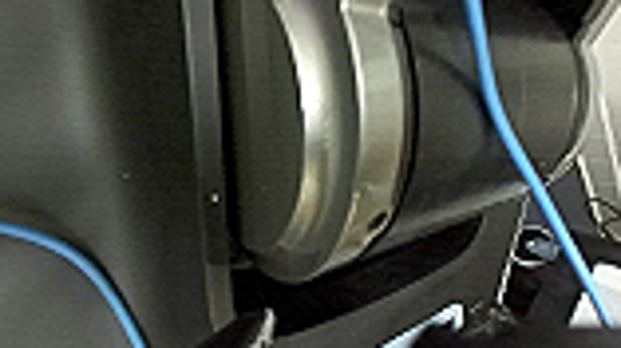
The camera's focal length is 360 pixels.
(1) The spot at x=203, y=294 closer than 10 inches to the lens? (yes/no)
Solution: yes
(2) The spot at x=444, y=168 from the spot at x=417, y=104, distance (inches)?
Solution: 1.0
(3) Does the spot at x=199, y=318 appear deeper in the image than the spot at x=444, y=168? (yes/no)
Solution: yes
(4) Distance of the spot at x=13, y=338 from the lens (inches)?
Solution: 4.9
(5) Distance of the spot at x=104, y=45 from the lens (inches)?
Solution: 5.3
(6) The spot at x=508, y=120 — depth (inches)?
Solution: 5.2
(7) Measure the straight-line distance from the spot at x=104, y=45 to the spot at x=508, y=120. Use inches.
Solution: 6.0
